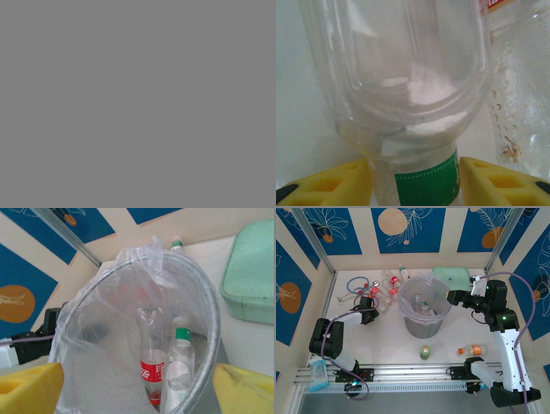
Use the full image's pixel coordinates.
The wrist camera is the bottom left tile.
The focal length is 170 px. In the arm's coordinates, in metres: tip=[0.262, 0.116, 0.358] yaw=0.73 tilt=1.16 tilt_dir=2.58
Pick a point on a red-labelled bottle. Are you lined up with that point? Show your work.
Red-labelled bottle: at (152, 354)
Going straight down, the gripper lands at: (222, 408)
Error right in the image: about -0.111 m
Error up in the image: about 0.106 m
Image right, in the arm's axes = (cos(yaw), sin(yaw)) = (cos(0.73), sin(0.73)) = (0.745, 0.667)
Image up, in the arm's axes = (-sin(yaw), cos(yaw)) = (-0.667, 0.745)
Move = error right * image right + error up * image up = -0.111 * (0.745, 0.667) + 0.106 * (-0.667, 0.745) = (-0.153, 0.005) m
Target = tip + move = (0.262, 0.116) + (-0.153, 0.005) = (0.109, 0.121) m
Distance to move = sqrt((-0.153)^2 + 0.005^2) = 0.153 m
Lined up (within 0.02 m)? 0.153 >= 0.02, so no
